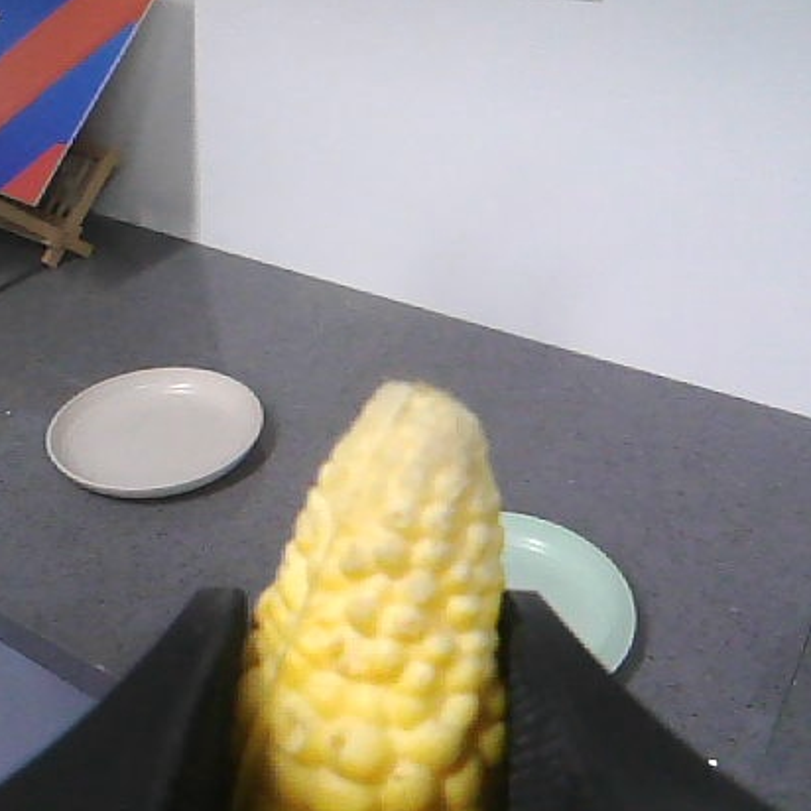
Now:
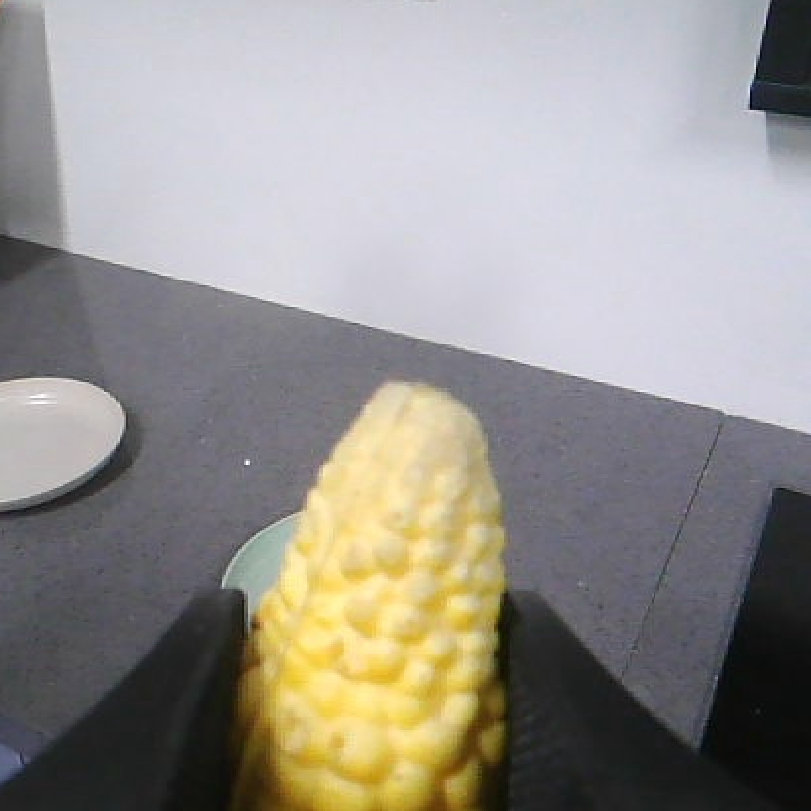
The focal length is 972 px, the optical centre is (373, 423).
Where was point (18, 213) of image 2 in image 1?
[151, 204]
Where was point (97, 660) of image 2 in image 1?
hidden
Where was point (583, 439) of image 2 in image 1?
[729, 458]
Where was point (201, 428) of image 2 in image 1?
[334, 425]
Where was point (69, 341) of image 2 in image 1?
[202, 332]
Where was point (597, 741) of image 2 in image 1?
on the gripper
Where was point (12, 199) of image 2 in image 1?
[147, 190]
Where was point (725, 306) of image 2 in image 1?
out of view
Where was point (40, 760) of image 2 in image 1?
on the gripper
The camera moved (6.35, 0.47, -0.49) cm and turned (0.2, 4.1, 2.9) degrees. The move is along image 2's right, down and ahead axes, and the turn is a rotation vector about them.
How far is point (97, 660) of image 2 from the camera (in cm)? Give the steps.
Match in image 1: hidden, so can't triangulate
Depth by eye ≈ 71.4 cm
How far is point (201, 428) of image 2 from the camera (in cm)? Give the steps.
Match in image 1: (334, 425)
Lens distortion: small
With the camera's turn undone = (334, 425) rotated by (-0.2, -4.1, -2.9) degrees = (264, 432)
Disparity in x = 264 - 201 = 63 px
Pixels from centre = 264 - 373 = -109 px
Depth = (focal length * move right - pixels from centre * move ahead) / disparity = (972 * 6.35 - (-109) * (-0.49)) / 63 = (6172.2 - 53.41) / 63 = 6118.79 / 63 = 97.1 cm
